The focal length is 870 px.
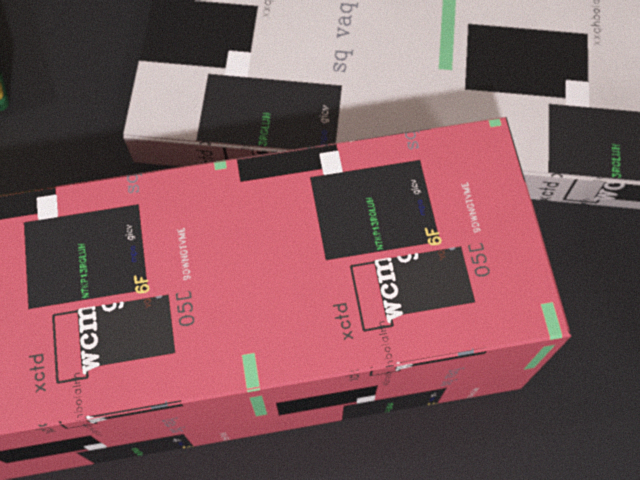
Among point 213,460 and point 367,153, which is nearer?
point 367,153

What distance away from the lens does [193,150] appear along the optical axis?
33.5 centimetres

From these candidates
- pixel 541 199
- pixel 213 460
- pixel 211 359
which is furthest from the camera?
pixel 541 199

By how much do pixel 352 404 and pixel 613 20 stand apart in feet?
0.618

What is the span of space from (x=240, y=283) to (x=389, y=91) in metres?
0.118

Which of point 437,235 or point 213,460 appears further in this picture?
point 213,460

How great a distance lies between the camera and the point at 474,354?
251 mm

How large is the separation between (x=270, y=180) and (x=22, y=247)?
7.7cm

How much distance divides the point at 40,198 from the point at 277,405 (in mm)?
96

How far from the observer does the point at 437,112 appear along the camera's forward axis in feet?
1.096

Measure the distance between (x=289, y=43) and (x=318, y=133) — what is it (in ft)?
0.138

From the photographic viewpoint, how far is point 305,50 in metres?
0.345

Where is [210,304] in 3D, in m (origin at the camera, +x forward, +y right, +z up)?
(0.254, -0.032, -0.019)

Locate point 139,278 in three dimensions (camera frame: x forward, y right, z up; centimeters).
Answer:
(25.7, -5.3, -1.1)

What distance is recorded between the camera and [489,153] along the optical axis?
27.3cm

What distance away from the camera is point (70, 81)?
1.194ft

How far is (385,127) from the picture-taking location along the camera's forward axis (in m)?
0.332

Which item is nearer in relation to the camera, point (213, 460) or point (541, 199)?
point (213, 460)

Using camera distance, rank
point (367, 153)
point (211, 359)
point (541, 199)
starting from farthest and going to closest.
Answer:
point (541, 199) → point (367, 153) → point (211, 359)

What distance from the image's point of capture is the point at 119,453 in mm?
295

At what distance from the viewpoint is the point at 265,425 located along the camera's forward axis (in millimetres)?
295

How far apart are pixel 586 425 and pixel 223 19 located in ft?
0.681

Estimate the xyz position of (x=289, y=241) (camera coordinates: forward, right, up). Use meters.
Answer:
(0.261, -0.009, 0.000)
